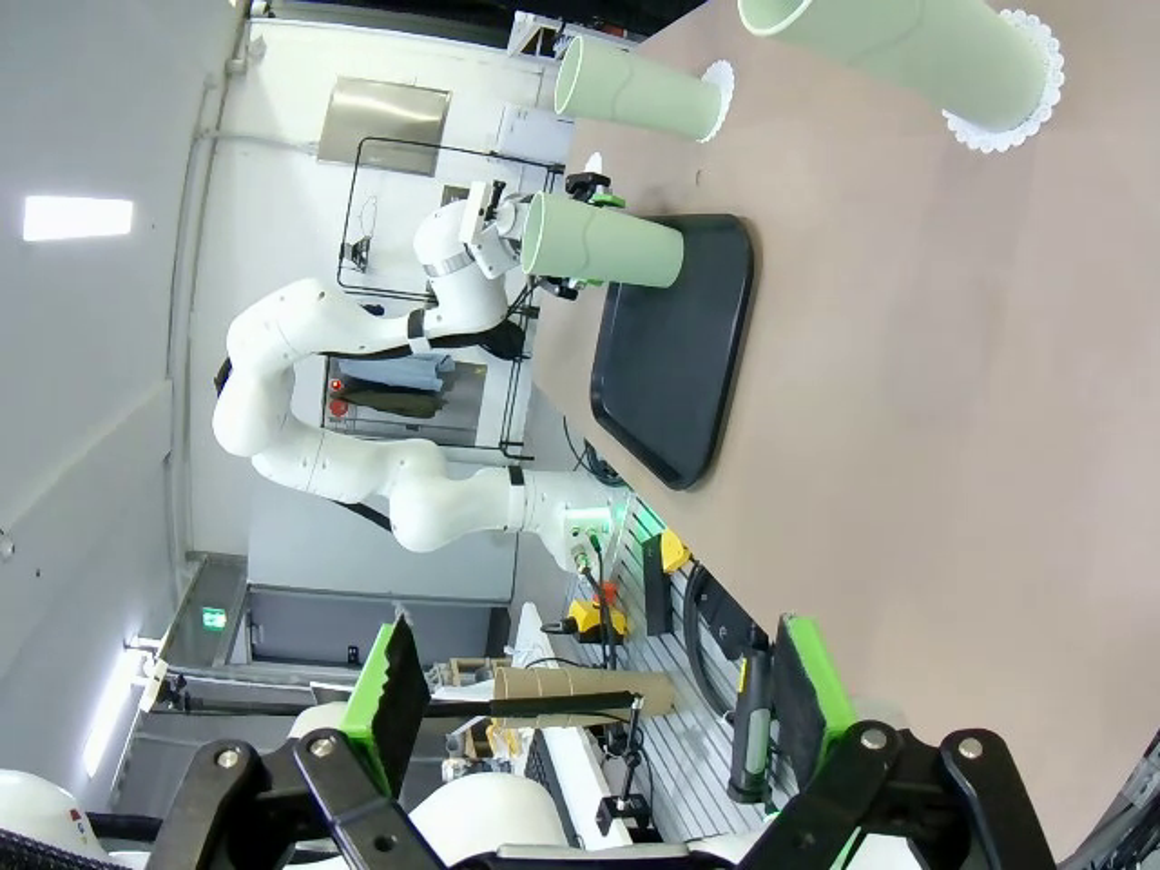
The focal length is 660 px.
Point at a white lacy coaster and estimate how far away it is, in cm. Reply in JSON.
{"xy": [981, 140], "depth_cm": 30.3}
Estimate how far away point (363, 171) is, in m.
3.885
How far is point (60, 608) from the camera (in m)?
2.237
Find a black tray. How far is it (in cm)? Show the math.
Location: (671, 343)
Edge pixels: (643, 463), (695, 217)
Apparent size = sqrt((695 - 643)^2 + (463 - 217)^2) = 251 px
Actual size ≈ 26.3 cm
Depth = focal length * actual size / apparent size = 660 * 26.3 / 251 = 69.2 cm
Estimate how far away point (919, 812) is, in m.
0.086
